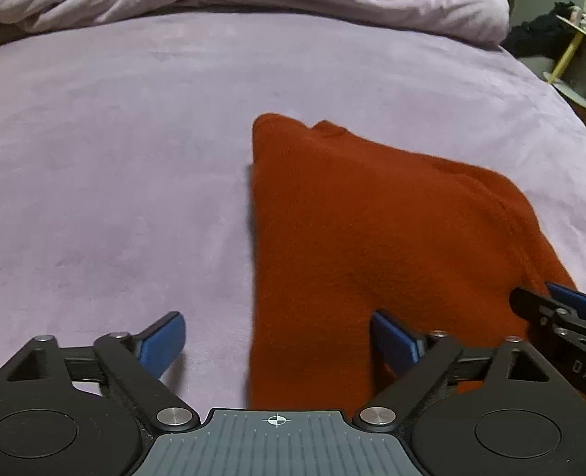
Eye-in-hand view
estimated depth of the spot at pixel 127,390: 0.068 m.
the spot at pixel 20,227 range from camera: 0.223 m.
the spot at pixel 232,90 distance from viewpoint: 0.385 m.
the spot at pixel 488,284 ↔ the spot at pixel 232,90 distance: 0.345 m.
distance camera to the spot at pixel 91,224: 0.233 m.
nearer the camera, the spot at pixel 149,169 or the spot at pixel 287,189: The spot at pixel 287,189.
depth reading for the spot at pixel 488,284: 0.174 m.
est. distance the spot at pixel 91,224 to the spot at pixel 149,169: 0.074 m.
